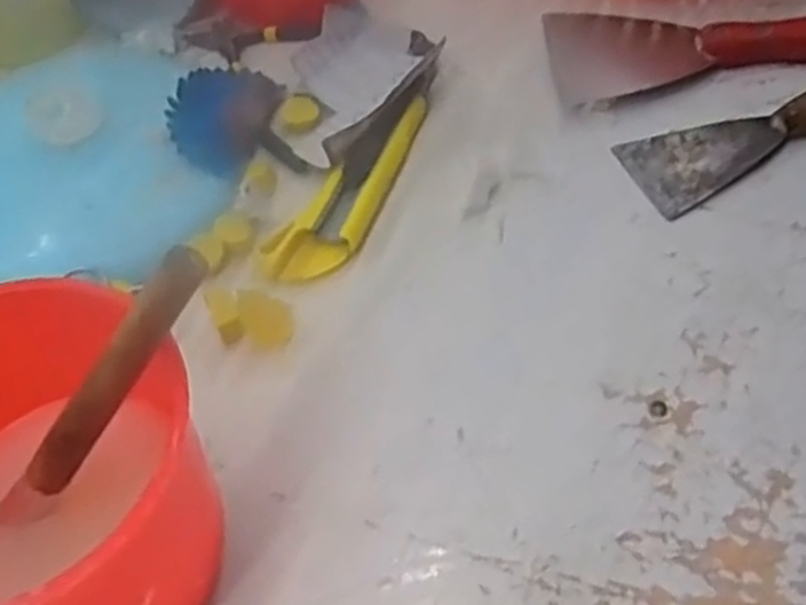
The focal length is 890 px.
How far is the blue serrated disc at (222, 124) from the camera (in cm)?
50.7
